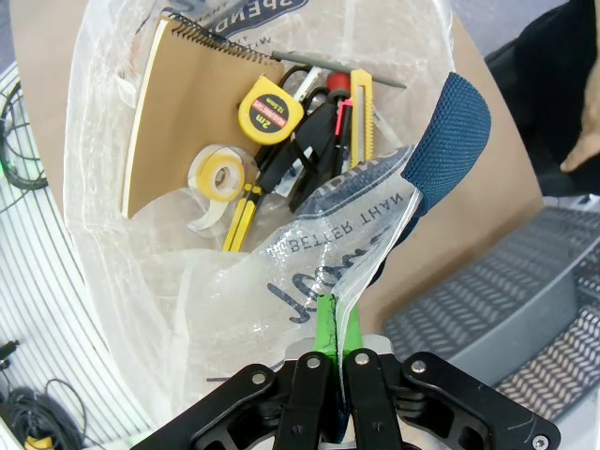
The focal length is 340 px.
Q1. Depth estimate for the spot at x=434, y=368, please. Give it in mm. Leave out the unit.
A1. 91

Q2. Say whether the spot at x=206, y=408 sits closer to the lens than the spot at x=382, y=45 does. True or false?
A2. True

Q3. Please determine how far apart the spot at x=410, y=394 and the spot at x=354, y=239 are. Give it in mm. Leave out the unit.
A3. 119

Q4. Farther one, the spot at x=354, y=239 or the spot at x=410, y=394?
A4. spot at x=354, y=239

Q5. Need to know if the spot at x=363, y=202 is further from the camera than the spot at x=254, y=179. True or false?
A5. False

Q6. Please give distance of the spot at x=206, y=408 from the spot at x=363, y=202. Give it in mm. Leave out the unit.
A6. 158

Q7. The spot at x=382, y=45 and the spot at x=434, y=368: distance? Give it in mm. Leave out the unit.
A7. 317

